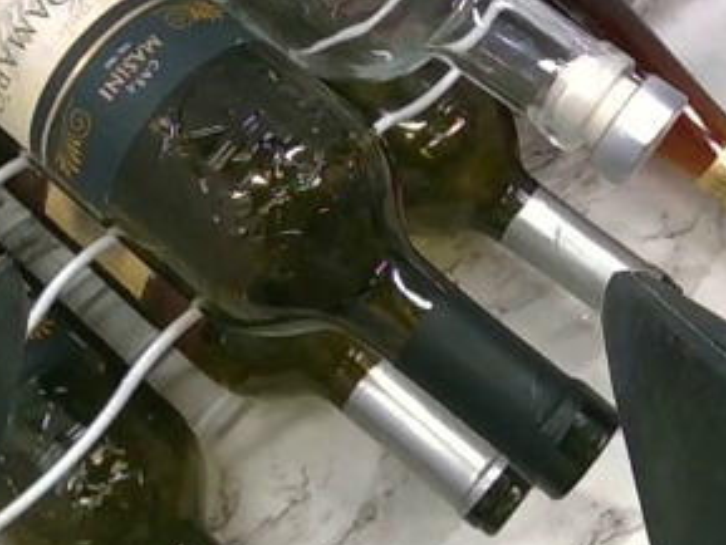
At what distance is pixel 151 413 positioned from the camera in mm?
346

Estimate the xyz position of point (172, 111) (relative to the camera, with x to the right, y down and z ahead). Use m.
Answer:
(-0.052, -0.044, 0.263)

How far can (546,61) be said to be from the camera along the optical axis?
11.39 inches

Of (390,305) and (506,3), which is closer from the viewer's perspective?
(390,305)

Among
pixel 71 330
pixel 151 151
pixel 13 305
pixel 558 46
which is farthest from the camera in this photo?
pixel 71 330

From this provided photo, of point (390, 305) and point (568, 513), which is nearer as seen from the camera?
point (390, 305)

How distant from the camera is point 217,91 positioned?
266 millimetres

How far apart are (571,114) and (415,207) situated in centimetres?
11.2

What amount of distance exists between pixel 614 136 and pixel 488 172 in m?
0.110

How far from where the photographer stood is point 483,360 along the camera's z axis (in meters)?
0.264

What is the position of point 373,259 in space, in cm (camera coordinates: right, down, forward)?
(0.3, -0.4, 27.2)

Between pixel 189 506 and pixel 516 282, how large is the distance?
0.562ft

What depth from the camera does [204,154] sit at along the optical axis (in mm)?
263

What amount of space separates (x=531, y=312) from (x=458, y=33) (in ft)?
0.540

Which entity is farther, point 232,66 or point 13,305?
point 232,66

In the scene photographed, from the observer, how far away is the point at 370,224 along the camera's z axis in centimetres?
27.2

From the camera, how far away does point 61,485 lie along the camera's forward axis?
0.322 meters

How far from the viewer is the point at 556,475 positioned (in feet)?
0.854

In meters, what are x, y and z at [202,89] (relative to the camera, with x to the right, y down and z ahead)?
(-0.044, -0.050, 0.265)

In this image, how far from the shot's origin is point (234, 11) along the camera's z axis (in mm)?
311

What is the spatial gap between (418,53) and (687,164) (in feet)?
0.535

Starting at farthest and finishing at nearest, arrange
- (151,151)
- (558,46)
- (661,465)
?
(558,46)
(151,151)
(661,465)

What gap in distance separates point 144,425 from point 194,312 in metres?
0.064
